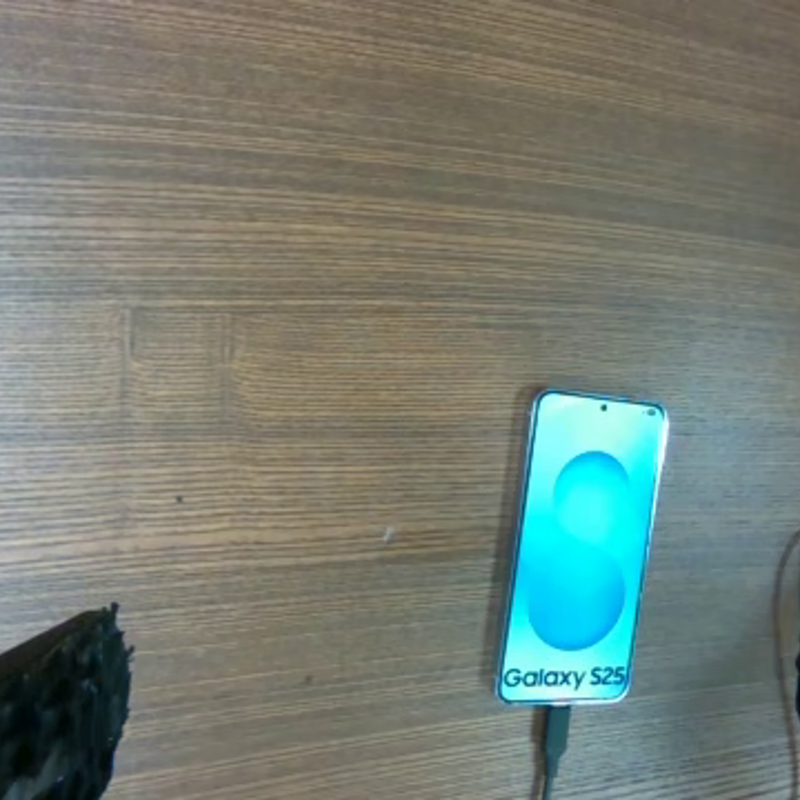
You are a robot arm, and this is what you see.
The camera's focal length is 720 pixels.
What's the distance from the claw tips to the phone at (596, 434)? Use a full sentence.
The phone at (596, 434) is located 247 millimetres from the end effector's fingertips.
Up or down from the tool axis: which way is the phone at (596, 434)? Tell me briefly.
You'd move down.
